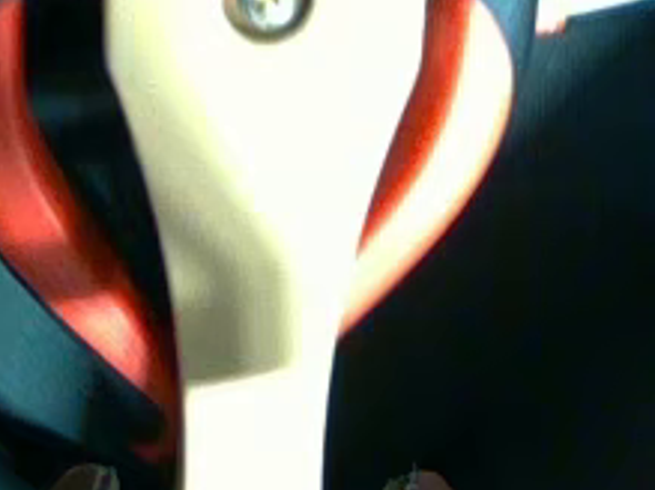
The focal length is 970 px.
Along the camera's viewing axis, pixel (620, 97) is 14.7 cm out.
Given pixel (554, 22) and pixel (587, 222), the farther one from the lens is pixel (587, 222).
The estimated depth of pixel (524, 342) from the camera is 16.0 cm.
